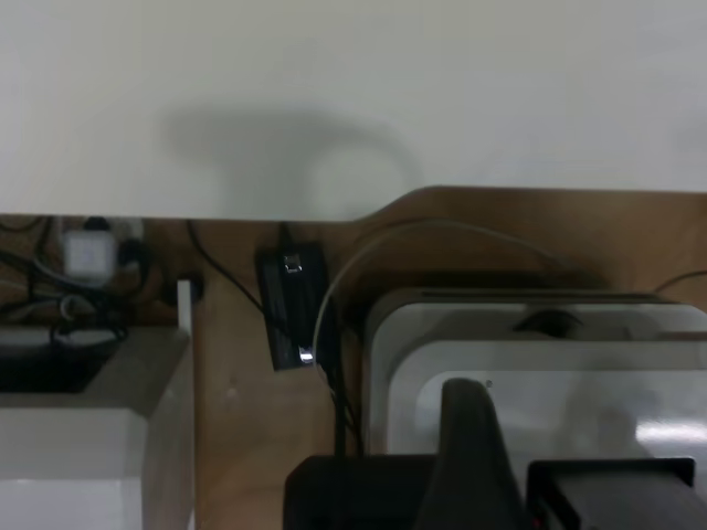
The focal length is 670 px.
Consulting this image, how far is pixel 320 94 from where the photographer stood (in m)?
0.413

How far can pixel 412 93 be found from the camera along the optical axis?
0.418m

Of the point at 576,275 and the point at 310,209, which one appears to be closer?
the point at 310,209

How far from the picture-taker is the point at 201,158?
41.4 centimetres

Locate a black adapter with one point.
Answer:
(289, 304)

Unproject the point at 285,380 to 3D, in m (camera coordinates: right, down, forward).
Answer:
(-0.086, 0.123, 0.770)

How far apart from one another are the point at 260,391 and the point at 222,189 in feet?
1.306

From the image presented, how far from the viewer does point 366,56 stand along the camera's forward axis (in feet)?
1.348

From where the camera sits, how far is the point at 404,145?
0.425m

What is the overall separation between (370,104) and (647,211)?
50.3 cm

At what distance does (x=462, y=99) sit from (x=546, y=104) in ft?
0.176

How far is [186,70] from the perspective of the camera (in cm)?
40.3

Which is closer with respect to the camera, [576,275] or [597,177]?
[597,177]

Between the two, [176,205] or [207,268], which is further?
[207,268]

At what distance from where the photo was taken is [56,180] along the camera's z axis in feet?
1.340

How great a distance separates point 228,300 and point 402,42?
42.1 cm

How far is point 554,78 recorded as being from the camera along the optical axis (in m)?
0.425

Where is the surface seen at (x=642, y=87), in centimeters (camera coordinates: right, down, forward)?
(17.7, -11.7, 43.1)
